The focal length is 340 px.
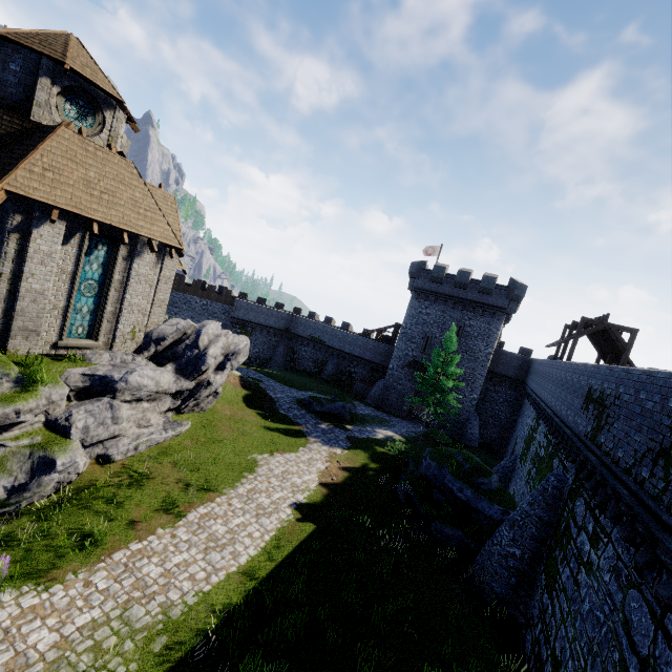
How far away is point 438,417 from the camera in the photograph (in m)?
27.9

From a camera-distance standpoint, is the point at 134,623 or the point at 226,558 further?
the point at 226,558

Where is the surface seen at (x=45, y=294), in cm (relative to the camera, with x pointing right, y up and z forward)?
(-1134, 162, 1312)

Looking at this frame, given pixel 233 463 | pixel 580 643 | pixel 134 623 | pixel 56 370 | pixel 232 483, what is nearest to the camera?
pixel 580 643

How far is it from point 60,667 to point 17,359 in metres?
10.1

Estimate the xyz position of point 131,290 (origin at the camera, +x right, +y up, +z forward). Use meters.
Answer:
(-9.72, 2.17, 15.99)

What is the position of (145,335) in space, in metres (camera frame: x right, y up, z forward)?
(-10.05, 0.03, 17.72)

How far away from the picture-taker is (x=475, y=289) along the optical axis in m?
34.8

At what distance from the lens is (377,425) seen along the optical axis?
31.3m

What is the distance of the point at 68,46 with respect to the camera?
14992 mm

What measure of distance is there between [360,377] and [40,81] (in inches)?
1473

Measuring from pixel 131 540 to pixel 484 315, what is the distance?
33497 mm

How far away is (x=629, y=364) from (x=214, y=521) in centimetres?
2572

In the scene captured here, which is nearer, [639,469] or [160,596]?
[639,469]

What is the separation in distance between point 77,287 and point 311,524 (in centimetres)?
1438

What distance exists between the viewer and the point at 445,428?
35.6m

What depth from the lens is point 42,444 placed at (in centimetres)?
1160

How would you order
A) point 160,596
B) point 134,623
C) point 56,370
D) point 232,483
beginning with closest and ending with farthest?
1. point 134,623
2. point 160,596
3. point 56,370
4. point 232,483

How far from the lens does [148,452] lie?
1462 cm

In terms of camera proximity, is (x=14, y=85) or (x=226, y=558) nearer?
(x=226, y=558)

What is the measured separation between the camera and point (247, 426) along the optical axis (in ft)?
72.4

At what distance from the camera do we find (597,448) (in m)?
9.55

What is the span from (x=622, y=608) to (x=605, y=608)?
0.78 metres
